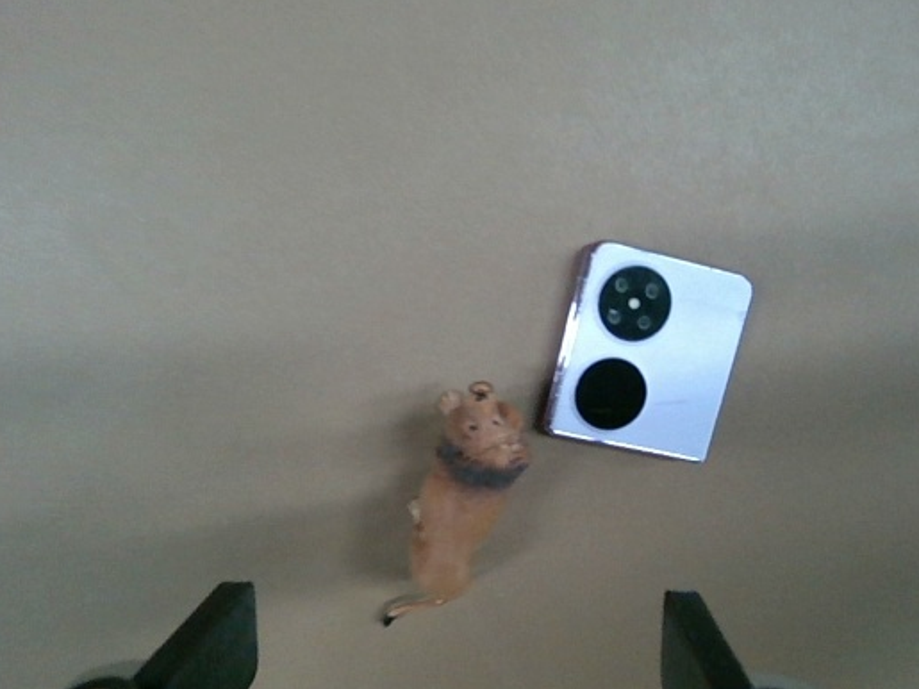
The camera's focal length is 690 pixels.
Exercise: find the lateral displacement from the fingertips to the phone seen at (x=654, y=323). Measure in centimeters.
7.3 cm to the right
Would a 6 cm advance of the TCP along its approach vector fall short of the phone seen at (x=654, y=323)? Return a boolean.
True
